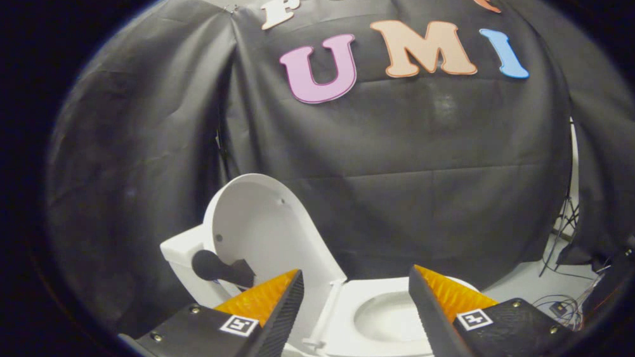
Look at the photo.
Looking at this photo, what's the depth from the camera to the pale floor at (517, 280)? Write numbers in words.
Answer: Fifty-five centimetres
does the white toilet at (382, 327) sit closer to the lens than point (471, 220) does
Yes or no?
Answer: Yes
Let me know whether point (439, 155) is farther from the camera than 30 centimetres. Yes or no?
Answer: Yes
